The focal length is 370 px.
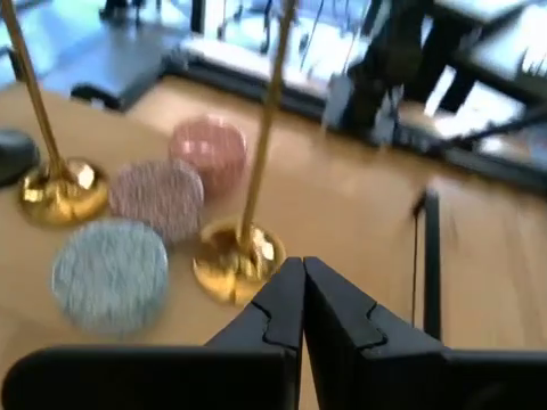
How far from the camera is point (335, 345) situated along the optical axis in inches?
2.72

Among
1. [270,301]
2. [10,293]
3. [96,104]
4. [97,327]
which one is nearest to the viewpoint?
[270,301]

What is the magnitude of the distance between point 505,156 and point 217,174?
2.029 ft

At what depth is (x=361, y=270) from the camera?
0.281 meters

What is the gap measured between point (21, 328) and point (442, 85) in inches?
38.84

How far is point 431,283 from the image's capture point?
24.3 cm

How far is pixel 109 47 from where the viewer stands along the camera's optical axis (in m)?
2.324

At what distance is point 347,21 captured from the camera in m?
3.026

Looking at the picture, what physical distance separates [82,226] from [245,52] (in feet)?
2.037

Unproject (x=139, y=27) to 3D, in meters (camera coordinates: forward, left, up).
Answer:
(2.563, 0.942, 1.244)

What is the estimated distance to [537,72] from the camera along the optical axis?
31.99 inches

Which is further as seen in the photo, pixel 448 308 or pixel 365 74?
pixel 365 74

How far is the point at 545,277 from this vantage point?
518mm

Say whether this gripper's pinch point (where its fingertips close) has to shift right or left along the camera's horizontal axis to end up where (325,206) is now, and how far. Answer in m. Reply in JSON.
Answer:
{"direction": "right", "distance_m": 0.037}

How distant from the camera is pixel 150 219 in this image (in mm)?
228

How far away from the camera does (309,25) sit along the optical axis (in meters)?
2.962

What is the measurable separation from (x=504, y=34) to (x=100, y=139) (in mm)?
1078

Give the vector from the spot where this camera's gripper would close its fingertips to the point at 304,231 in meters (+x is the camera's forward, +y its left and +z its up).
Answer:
(0.186, -0.017, -0.001)

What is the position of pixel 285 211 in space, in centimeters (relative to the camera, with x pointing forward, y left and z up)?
(30.6, -1.0, -0.5)

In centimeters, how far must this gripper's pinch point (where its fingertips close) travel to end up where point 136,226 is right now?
14.1

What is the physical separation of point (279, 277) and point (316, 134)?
1.887 feet

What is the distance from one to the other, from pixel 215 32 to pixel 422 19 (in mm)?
2390

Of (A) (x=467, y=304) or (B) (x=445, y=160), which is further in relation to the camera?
(B) (x=445, y=160)

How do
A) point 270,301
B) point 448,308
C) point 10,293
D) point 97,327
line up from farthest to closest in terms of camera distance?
point 448,308
point 10,293
point 97,327
point 270,301

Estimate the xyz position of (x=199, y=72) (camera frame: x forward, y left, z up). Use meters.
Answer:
(0.685, 0.137, 0.247)

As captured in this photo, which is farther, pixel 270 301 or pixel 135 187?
pixel 135 187

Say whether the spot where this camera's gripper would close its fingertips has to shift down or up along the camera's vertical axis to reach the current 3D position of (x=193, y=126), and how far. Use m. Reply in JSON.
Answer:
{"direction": "up", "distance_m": 0.082}
